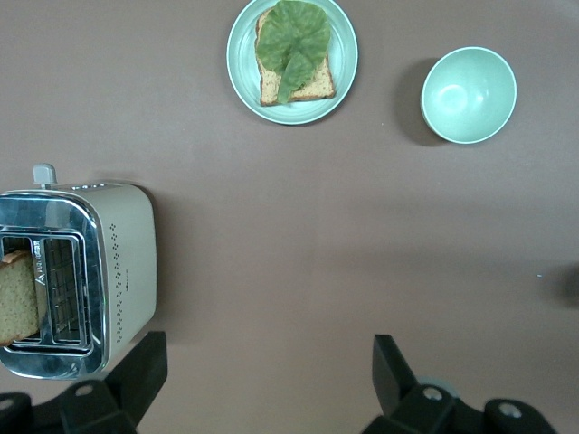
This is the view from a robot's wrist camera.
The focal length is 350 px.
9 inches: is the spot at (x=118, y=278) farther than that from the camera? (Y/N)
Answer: Y
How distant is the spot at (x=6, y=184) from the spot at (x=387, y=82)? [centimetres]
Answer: About 66.1 centimetres apart.
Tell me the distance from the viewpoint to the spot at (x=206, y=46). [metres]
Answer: Close to 0.550 metres.
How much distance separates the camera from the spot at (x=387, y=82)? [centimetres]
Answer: The spot at (x=387, y=82) sits about 55.2 centimetres away.
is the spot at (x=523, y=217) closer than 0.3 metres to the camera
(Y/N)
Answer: N
